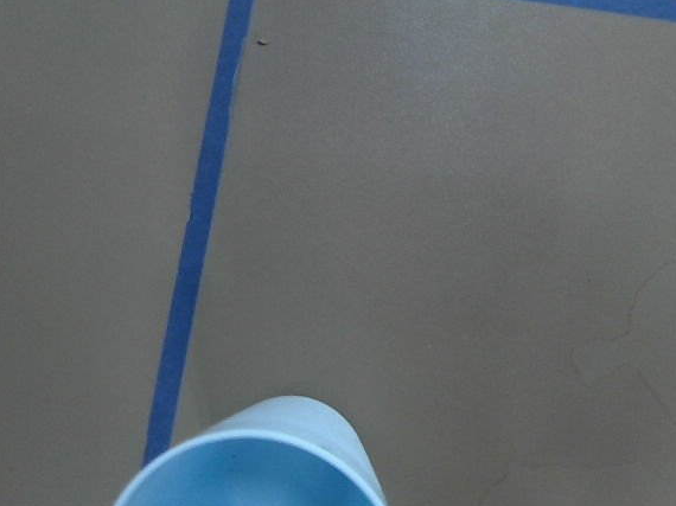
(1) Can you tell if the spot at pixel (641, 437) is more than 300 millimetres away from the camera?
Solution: no
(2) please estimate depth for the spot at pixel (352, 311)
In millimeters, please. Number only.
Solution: 219
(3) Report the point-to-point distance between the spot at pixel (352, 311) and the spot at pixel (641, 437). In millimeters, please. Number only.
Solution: 122
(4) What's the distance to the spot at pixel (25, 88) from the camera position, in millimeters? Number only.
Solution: 226
